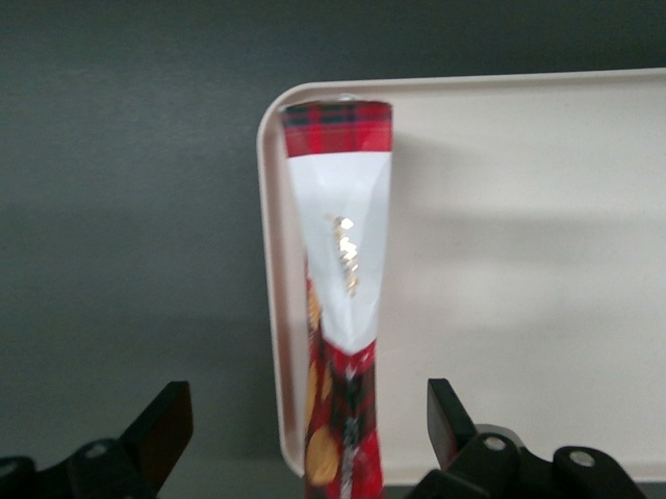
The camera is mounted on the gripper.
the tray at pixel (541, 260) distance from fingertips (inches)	7
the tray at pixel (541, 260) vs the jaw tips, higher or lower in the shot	higher
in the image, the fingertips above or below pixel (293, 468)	above
